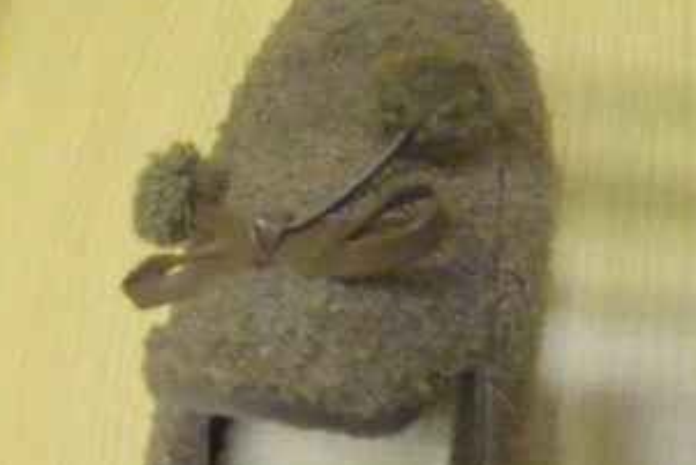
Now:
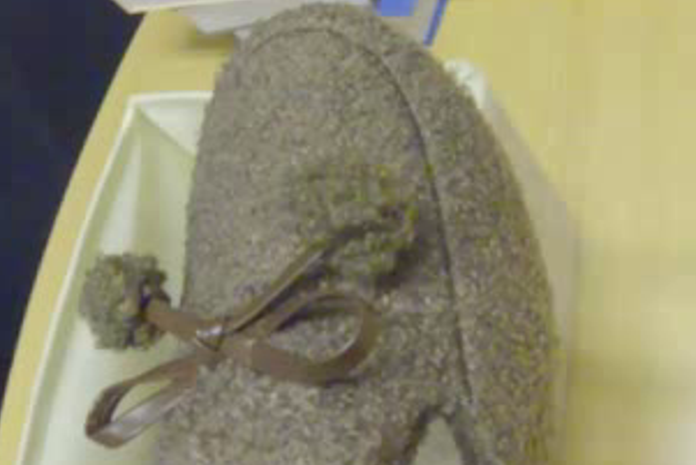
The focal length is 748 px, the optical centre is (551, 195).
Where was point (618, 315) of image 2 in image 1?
out of view
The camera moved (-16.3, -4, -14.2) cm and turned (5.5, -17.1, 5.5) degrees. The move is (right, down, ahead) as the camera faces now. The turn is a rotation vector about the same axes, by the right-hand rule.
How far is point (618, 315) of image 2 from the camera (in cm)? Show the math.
Same point in image 1: out of view, so can't triangulate
Depth by eye ≈ 38.2 cm
